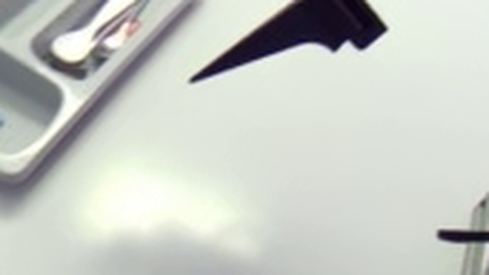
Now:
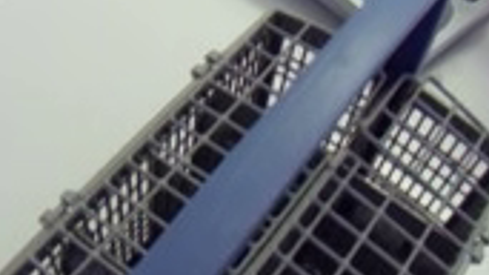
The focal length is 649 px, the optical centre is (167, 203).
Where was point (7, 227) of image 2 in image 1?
out of view
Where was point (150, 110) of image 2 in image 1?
out of view
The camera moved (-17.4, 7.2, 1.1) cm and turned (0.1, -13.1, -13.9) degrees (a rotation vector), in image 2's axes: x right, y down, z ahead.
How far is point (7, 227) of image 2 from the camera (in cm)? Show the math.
In image 1: out of view, so can't triangulate
Estimated depth ~ 39.1 cm
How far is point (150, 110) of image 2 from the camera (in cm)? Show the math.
In image 1: out of view, so can't triangulate
Estimated depth ~ 43.8 cm
